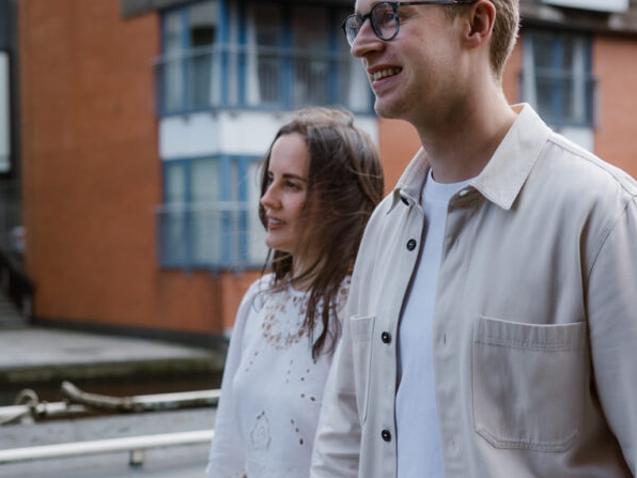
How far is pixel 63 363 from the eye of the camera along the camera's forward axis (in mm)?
17172

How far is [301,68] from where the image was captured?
764 inches

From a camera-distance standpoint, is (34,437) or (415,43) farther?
(34,437)

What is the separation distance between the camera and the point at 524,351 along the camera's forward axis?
162 centimetres

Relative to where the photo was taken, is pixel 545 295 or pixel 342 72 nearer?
pixel 545 295

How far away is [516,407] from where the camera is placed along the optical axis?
1.62 m

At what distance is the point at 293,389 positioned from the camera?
2485 millimetres

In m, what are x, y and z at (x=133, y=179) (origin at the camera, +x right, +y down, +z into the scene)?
(-3.10, -0.98, 21.55)

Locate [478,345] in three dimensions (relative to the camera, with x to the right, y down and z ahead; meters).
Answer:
(0.21, 0.14, 1.65)

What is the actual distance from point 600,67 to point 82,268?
1010 centimetres

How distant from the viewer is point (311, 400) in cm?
246

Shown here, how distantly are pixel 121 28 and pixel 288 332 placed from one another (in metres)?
20.1

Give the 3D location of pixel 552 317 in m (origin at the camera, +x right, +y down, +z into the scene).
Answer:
(0.31, 0.10, 1.63)

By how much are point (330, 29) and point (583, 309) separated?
18.5 meters

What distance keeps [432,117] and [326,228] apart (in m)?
0.83

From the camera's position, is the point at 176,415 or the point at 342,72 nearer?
the point at 176,415

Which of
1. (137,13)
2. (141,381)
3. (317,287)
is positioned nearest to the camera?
(317,287)

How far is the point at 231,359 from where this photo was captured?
2.73 meters

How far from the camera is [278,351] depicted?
101 inches

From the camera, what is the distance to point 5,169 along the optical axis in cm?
2751

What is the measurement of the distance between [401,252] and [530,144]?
26cm

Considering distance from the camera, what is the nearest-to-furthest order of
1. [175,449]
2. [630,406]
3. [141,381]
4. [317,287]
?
[630,406] < [317,287] < [175,449] < [141,381]

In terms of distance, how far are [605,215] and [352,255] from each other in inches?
38.7
